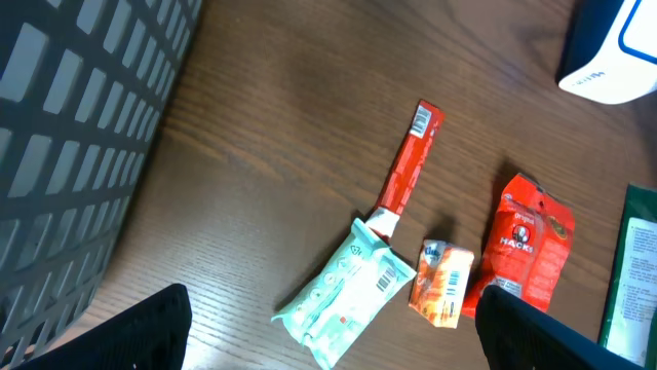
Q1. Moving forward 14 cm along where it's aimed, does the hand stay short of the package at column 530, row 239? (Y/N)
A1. Y

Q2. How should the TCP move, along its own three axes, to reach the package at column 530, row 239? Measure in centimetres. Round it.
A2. 20 right, then 12 down, then 20 forward

